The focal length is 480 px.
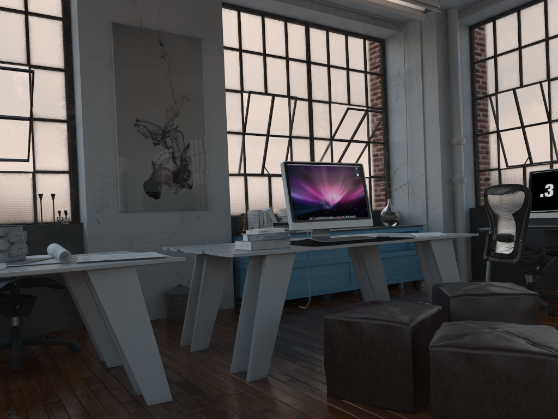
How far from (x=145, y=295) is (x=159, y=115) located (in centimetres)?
163

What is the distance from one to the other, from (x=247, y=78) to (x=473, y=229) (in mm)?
3284

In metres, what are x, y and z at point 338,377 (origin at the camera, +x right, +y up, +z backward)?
(0.28, -0.73, -2.29)

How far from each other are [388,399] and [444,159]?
4207 millimetres

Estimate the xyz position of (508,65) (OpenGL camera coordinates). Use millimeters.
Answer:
(2695, 1849, -5668)

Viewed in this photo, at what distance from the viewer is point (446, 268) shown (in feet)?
11.5

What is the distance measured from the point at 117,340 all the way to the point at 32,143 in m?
2.61

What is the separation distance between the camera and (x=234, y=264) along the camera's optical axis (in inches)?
196

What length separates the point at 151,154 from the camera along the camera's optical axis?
4344 millimetres

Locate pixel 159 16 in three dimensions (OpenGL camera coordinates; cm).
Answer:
(-109, 189, -443)

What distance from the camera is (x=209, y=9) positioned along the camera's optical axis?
4.70 meters

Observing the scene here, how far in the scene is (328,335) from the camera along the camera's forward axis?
2.32m

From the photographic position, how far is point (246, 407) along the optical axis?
88.2 inches

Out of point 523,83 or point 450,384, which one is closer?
point 450,384

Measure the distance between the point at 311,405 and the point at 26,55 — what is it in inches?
147

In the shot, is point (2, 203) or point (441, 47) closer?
point (2, 203)

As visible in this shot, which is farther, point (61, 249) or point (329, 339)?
point (61, 249)

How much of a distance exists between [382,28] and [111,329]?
16.8 feet

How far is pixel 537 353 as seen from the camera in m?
1.60

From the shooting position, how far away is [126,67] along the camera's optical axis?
4.24 meters

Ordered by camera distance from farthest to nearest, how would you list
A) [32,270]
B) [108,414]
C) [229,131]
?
[229,131] > [108,414] > [32,270]

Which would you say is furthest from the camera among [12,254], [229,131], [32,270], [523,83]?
[523,83]

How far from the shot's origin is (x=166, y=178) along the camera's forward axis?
442cm
